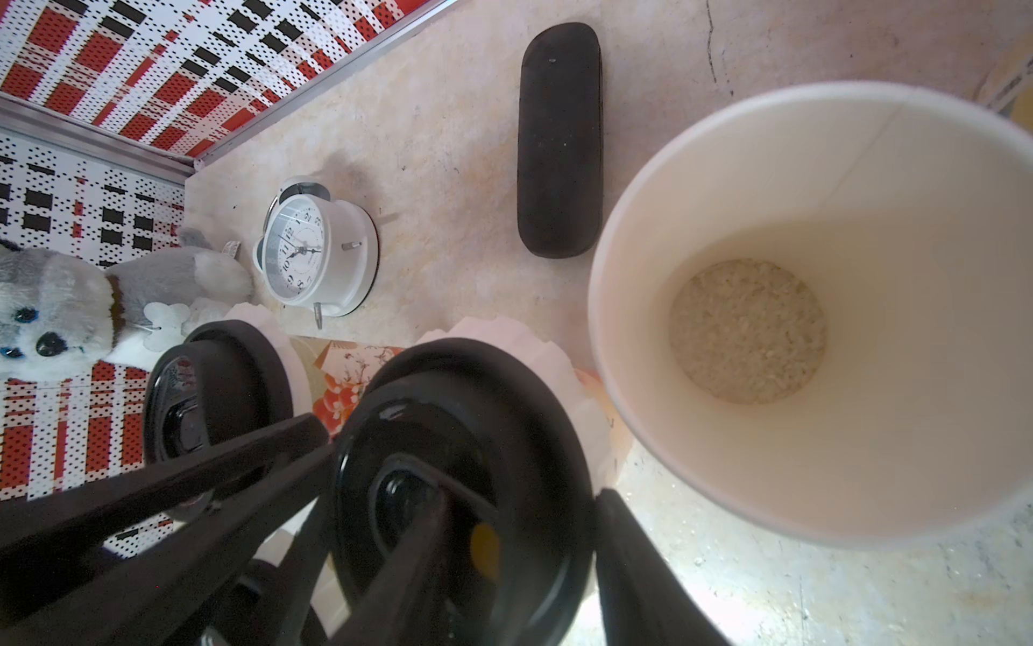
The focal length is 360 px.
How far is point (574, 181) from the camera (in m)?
0.26
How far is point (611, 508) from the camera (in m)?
0.09
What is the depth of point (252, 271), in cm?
47.8
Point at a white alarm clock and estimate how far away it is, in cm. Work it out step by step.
Pixel: (317, 252)
Edges: (265, 223), (371, 286)
Size in pixels = √((371 - 265)² + (286 - 223)²) = 123 px
Actual size ≈ 12.8 cm
Distance = focal length · actual size / size in pixels = 360 · 12.8 / 123 = 37.5 cm
